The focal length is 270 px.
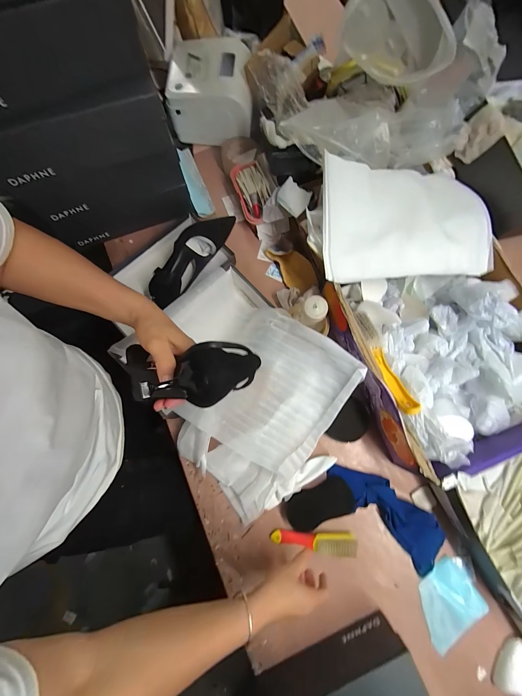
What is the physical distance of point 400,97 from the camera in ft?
1.859

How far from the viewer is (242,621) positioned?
0.348 metres

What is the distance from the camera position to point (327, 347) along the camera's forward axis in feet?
1.572

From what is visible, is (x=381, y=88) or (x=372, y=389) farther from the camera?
(x=381, y=88)

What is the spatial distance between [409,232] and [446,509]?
52.8 cm

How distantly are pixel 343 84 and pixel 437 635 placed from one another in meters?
1.093

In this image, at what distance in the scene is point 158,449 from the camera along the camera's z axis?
0.604 m

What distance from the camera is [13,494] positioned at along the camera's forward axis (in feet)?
0.736

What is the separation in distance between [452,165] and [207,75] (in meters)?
0.562

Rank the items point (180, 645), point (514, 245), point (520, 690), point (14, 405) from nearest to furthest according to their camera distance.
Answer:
1. point (14, 405)
2. point (180, 645)
3. point (520, 690)
4. point (514, 245)

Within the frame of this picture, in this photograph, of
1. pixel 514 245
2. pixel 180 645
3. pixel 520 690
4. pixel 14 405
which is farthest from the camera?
pixel 514 245

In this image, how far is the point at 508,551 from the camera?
50.2cm

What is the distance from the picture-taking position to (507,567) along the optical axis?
1.624ft

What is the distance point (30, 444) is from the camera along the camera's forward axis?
24.8 cm

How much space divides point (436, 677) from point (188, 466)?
1.837ft

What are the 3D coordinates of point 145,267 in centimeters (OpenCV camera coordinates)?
(-26.7, -18.6, 63.6)

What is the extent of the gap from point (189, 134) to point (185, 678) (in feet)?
3.192

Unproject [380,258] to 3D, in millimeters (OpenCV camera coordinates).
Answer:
(212, -159, 488)

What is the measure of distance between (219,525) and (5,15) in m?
0.792

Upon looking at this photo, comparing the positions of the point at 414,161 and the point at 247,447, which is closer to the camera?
the point at 247,447

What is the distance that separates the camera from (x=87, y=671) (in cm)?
26.5

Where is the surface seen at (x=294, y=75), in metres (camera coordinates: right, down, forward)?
(0.076, -0.613, 0.617)

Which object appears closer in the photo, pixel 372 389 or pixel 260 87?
pixel 372 389
